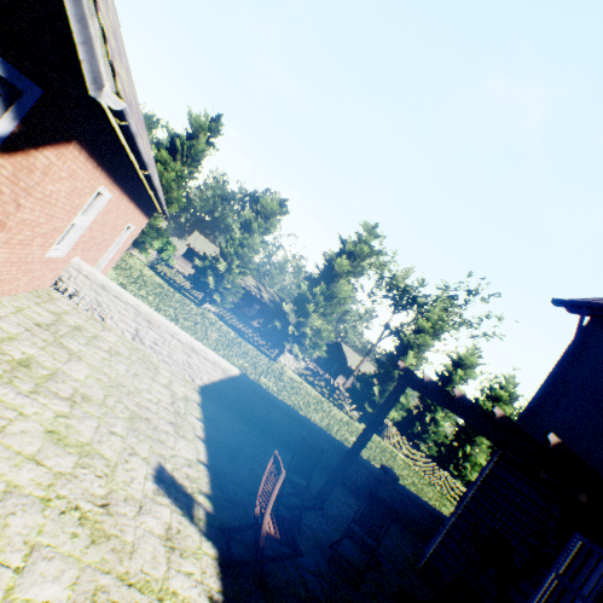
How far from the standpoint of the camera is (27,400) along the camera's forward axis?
3.99m

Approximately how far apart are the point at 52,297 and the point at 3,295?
1711 mm

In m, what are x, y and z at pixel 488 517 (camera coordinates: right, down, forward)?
(3.75, 4.39, 8.29)

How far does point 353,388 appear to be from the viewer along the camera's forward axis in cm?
3440

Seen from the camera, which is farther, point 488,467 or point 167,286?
point 167,286

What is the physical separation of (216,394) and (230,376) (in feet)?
1.79

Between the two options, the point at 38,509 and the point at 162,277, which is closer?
the point at 38,509

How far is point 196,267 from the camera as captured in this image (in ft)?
93.4

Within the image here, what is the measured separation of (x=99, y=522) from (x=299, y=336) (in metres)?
26.4

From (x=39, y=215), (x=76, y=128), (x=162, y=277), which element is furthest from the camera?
(x=162, y=277)

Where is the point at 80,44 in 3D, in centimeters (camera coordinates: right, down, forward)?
(-242, -281, 398)

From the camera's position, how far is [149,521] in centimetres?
372

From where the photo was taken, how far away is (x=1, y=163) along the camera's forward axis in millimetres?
4297

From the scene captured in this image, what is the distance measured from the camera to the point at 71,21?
3.93 m

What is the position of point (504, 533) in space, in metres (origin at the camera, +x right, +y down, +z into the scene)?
(3.84, 4.45, 7.88)

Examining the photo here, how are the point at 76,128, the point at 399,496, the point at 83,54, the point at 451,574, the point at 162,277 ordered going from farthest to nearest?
the point at 162,277, the point at 399,496, the point at 451,574, the point at 76,128, the point at 83,54

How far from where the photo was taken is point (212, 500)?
16.1 ft

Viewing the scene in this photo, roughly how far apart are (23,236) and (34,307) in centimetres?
191

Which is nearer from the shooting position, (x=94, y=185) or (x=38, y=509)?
(x=38, y=509)

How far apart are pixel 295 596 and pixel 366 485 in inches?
274

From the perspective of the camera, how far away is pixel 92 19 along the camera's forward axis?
12.8 ft

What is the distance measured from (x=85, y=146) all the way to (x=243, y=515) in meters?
5.34

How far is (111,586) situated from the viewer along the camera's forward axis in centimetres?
279
